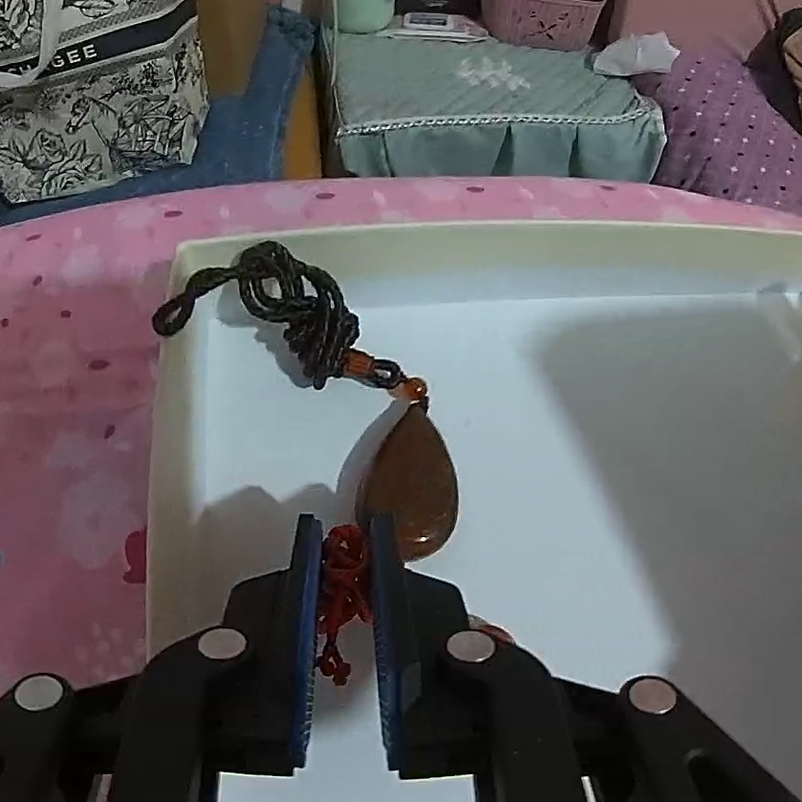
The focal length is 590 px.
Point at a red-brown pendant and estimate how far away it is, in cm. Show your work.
Pixel: (410, 479)
Edge pixels: (375, 455), (457, 514)
Size in the image = sqrt((457 - 375)^2 + (514 - 455)^2) = 101 px
True size: about 2.5 cm
Depth = focal length * true size / size in the image = 590 * 2.5 / 101 = 14.6 cm
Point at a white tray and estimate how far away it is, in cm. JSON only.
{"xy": [633, 388], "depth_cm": 16.0}
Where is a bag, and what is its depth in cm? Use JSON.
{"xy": [75, 9], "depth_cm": 42.5}
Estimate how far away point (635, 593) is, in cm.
13.3
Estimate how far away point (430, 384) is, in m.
0.160
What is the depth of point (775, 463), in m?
0.148
